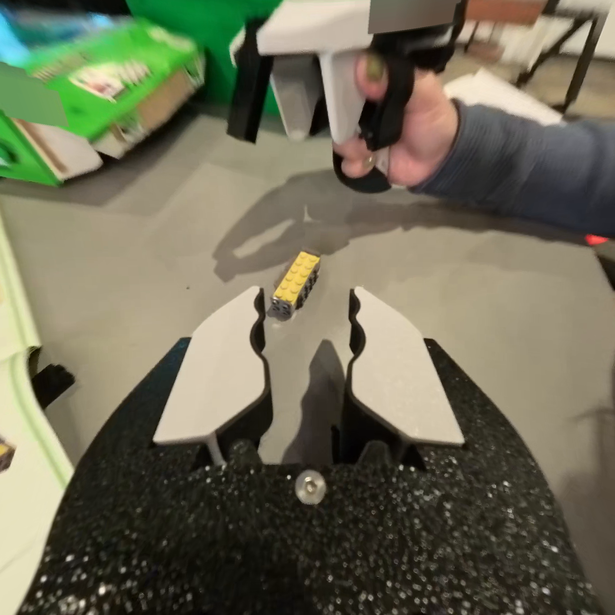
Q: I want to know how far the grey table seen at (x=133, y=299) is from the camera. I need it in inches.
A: 7.4 in
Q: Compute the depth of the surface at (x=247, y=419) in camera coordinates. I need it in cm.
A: 6.8 cm
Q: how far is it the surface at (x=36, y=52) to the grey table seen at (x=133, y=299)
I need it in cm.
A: 25.2 cm
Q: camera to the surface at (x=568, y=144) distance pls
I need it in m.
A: 0.203 m
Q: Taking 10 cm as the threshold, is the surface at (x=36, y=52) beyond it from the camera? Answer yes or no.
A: yes
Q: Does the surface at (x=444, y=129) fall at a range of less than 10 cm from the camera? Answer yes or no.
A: no
